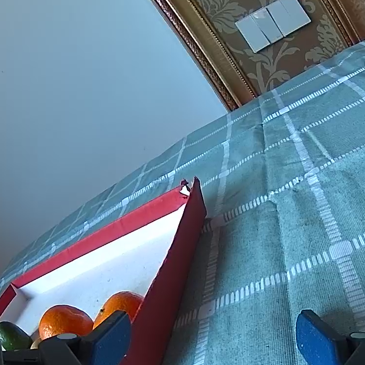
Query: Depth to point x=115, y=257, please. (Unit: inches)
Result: About 14.7 inches.
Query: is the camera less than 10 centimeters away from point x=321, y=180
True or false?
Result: false
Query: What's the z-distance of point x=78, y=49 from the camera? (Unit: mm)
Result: I'd say 860 millimeters.
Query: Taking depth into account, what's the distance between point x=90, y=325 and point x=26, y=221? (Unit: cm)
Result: About 82.6 centimeters, straight-line.
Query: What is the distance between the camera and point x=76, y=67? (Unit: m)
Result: About 0.873 meters from the camera.
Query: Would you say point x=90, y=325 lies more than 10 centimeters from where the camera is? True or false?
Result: true
